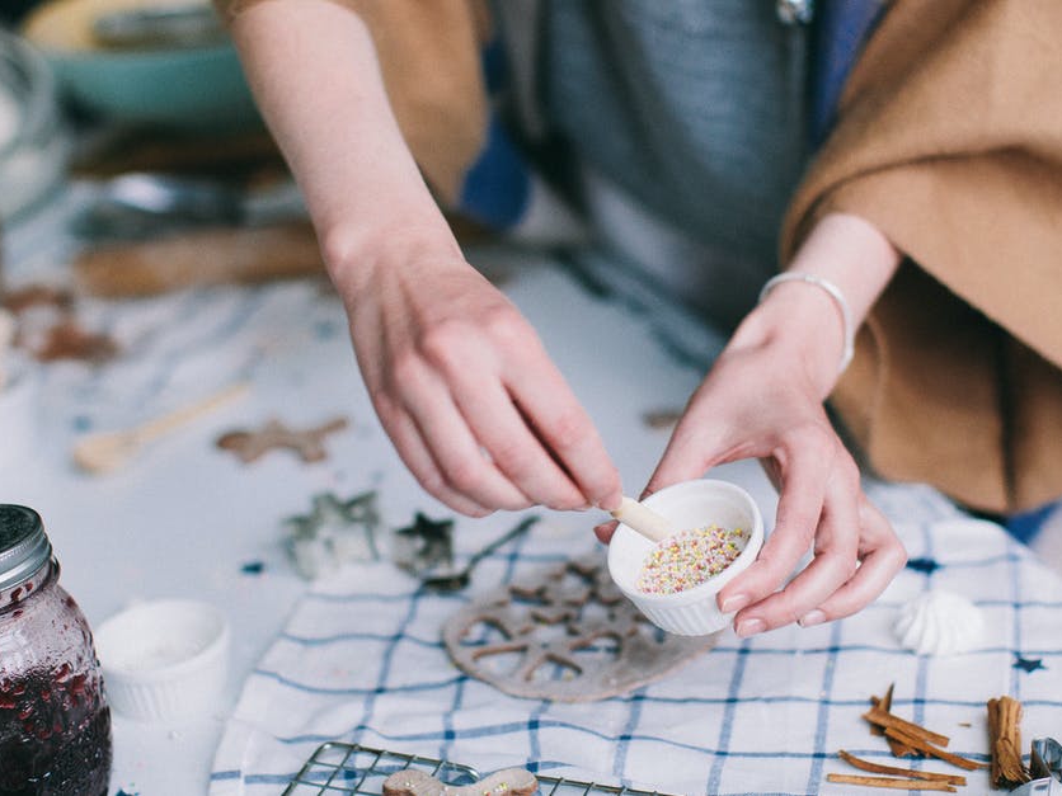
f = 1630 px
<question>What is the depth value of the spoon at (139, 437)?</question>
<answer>Around 960 mm.</answer>
